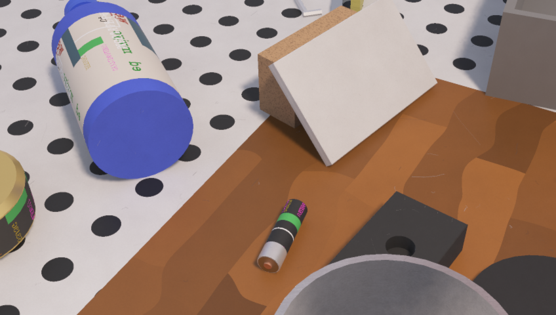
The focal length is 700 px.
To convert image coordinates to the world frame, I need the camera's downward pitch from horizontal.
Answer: approx. 41 degrees
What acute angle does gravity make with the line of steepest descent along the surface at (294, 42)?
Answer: approx. 90 degrees
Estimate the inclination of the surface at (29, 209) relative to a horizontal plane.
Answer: approx. 90 degrees
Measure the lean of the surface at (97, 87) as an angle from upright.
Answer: approx. 58 degrees
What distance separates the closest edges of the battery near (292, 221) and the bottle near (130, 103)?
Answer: approx. 82 millimetres
